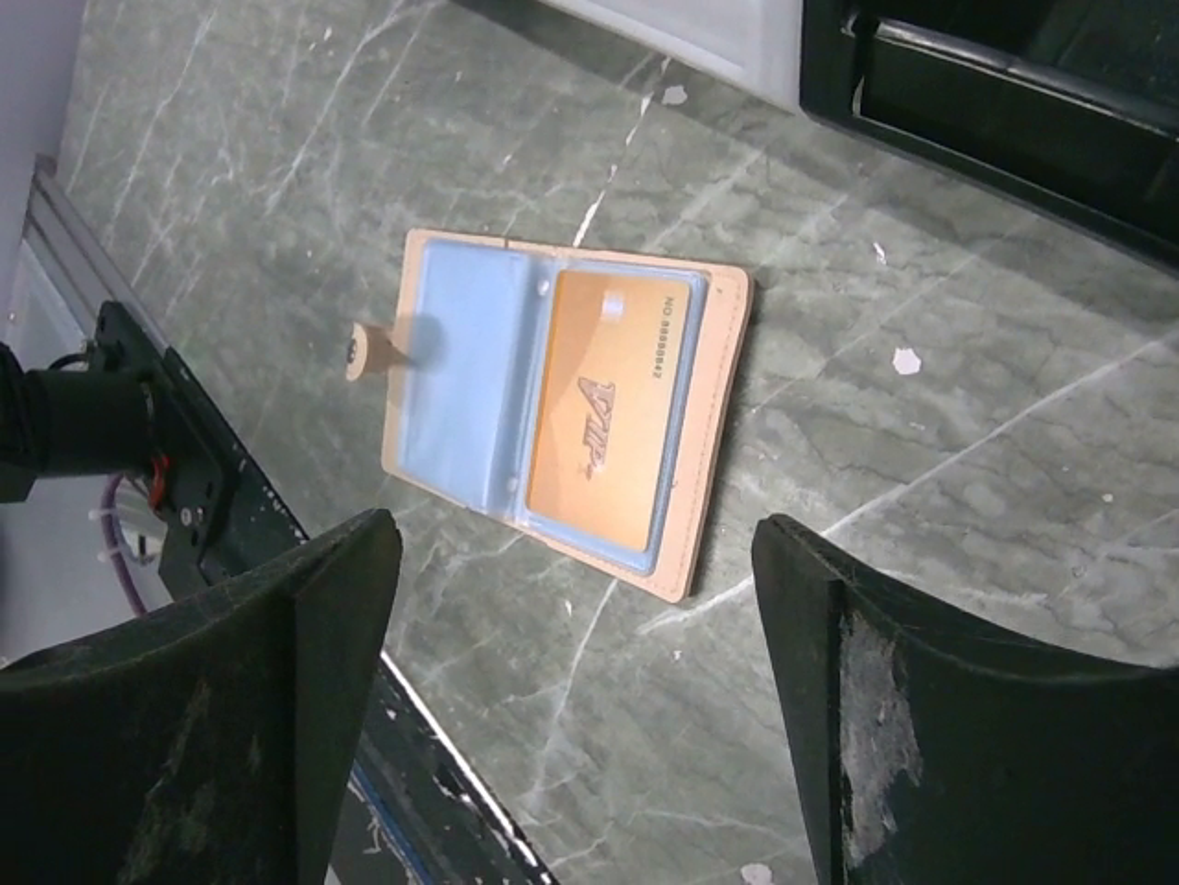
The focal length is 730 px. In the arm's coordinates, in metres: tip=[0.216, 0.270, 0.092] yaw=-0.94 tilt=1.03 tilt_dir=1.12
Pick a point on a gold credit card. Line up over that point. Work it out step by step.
Gold credit card: pixel (616, 332)
Where the gripper would land: (764, 490)
Offset right in the picture ≈ -0.047 m
Offset up in the picture ≈ 0.049 m
Picture right, in the arm's axes = (cos(yaw), sin(yaw)) = (cos(-0.94), sin(-0.94)) = (0.590, -0.808)
Picture up, in the arm's axes = (-sin(yaw), cos(yaw)) = (0.808, 0.590)
Move = offset right × picture right + offset up × picture up = -0.047 × (0.590, -0.808) + 0.049 × (0.808, 0.590) = (0.012, 0.067) m
New position = tip + move = (0.216, 0.270) + (0.012, 0.067) = (0.228, 0.337) m
Distance to move = √(0.012² + 0.067²) = 0.068 m
Lined up already (within 0.02 m)? 0.068 ≥ 0.02, so no
